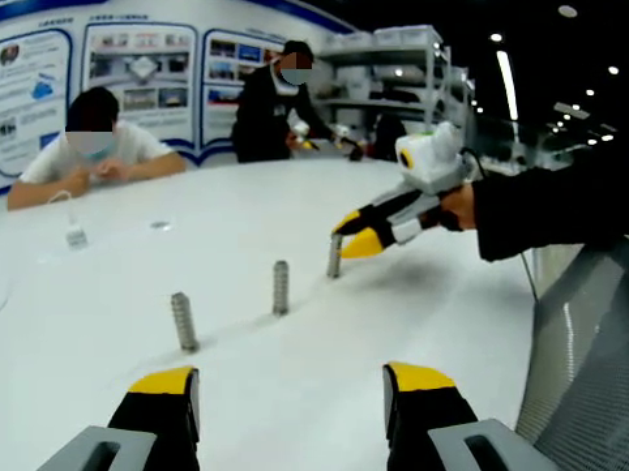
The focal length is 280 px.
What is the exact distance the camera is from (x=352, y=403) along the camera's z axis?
179 millimetres

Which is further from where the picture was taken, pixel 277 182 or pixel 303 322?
pixel 277 182

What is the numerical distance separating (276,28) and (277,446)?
3.078 meters

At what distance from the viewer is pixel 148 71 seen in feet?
5.042

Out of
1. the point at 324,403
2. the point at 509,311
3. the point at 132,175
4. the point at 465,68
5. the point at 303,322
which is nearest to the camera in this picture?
the point at 324,403

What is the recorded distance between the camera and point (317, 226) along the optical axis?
52.1 cm

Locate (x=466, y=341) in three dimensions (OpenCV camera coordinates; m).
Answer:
(0.161, 0.108, 0.243)

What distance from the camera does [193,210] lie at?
22.09 inches

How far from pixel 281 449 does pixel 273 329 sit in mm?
124

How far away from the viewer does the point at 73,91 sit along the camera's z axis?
116.4 centimetres

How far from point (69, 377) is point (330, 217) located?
522 millimetres

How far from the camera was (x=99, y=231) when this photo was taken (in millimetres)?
422

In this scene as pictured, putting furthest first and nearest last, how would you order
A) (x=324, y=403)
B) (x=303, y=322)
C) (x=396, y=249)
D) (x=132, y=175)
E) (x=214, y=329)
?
(x=132, y=175) → (x=396, y=249) → (x=303, y=322) → (x=214, y=329) → (x=324, y=403)

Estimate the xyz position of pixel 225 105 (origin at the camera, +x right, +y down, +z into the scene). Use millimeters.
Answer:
(-764, -1159, 2159)

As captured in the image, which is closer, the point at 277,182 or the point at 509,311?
the point at 509,311

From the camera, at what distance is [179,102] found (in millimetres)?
1840

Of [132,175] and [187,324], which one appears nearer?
[187,324]

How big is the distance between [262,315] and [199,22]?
97.80 inches

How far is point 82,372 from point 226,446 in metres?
0.144

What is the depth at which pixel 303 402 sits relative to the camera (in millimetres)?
178

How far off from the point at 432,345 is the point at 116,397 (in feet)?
0.930

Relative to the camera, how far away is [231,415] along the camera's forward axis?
0.520ft

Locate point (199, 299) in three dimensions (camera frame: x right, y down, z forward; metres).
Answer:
(-0.126, 0.071, 0.281)
